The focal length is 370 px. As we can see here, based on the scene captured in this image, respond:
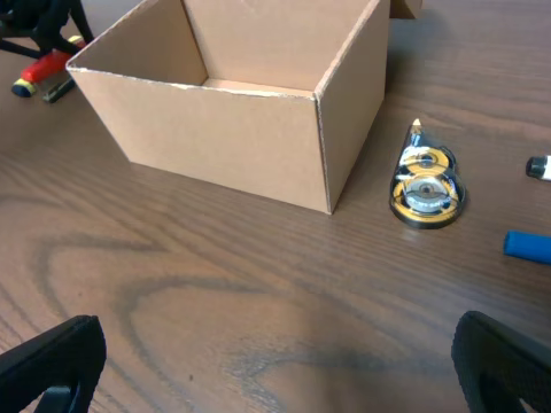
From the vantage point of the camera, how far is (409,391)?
186 mm

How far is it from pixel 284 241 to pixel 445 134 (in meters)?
0.153

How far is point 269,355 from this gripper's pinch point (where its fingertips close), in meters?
0.125

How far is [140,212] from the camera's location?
29.5 cm

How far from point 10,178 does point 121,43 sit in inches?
7.02

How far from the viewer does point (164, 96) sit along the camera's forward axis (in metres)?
0.229

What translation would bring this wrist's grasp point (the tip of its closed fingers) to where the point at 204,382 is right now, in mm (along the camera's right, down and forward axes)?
(-39, 63, 111)

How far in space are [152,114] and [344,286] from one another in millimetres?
170

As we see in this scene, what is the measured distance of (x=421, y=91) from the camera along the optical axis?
32.4 cm

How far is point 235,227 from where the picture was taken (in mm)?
269

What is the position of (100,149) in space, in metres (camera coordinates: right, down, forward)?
(-0.168, -0.055, 0.355)

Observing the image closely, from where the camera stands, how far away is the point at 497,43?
13.72 inches

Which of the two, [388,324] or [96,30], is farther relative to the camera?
[96,30]

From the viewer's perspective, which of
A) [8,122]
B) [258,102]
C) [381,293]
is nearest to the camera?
[258,102]

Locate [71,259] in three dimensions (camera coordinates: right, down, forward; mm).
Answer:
(-153, 40, 277)

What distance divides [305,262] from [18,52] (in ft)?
1.336

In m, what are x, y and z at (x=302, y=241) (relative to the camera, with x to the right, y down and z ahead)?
(0.018, 0.024, 0.252)

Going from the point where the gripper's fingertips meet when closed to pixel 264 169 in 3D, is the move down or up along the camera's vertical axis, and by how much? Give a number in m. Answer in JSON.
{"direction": "up", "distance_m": 0.060}

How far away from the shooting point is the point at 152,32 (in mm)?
315

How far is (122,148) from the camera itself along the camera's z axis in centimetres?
32.0

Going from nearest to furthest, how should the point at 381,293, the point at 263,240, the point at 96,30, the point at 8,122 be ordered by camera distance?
the point at 381,293
the point at 263,240
the point at 8,122
the point at 96,30

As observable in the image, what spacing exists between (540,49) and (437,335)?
0.290 meters

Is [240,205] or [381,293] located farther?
[240,205]

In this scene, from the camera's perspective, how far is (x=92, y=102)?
0.275 m

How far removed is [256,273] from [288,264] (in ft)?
0.071

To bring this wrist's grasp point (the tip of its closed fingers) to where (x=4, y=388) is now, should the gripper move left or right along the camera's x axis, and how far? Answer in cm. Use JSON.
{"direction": "left", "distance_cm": 4.7}

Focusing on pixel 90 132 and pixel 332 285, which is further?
pixel 90 132
